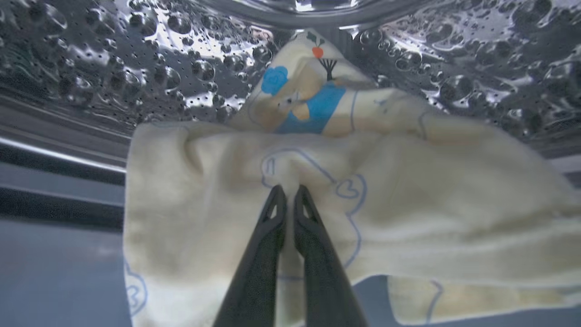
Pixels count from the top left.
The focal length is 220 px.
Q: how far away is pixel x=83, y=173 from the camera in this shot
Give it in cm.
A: 11.9
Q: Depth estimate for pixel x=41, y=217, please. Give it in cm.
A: 10.4
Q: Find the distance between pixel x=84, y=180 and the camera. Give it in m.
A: 0.119
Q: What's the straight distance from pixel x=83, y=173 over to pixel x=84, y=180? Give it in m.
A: 0.004
